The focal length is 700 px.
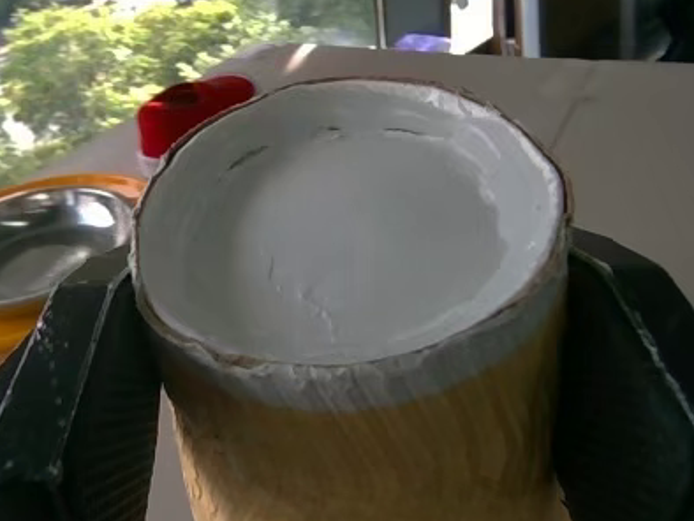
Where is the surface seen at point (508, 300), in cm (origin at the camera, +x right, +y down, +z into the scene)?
(1.6, 0.4, 7.1)

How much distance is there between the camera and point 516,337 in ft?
0.23

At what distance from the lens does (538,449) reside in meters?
0.08

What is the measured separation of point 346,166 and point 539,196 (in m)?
0.03

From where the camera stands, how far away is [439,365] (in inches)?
2.67

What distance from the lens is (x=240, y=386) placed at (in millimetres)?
71

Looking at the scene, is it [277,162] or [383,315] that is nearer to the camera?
[383,315]

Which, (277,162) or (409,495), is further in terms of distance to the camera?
(277,162)

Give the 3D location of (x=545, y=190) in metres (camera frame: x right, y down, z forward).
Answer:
(0.023, -0.008, 0.082)

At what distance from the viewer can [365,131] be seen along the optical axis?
100 millimetres

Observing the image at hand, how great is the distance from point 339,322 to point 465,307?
0.52 inches

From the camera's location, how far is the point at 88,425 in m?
0.06

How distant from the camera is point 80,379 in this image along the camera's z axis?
6.4 cm

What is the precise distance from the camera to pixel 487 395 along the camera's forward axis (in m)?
0.07

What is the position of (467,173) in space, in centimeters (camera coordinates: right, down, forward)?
(1.6, -1.1, 9.2)

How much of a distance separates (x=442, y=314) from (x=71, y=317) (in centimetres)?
4.0

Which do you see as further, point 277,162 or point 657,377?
point 277,162

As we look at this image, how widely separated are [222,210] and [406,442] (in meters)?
0.04

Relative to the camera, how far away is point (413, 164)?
0.310ft

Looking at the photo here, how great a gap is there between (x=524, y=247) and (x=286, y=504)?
39 mm

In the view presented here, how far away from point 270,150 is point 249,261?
0.81 inches
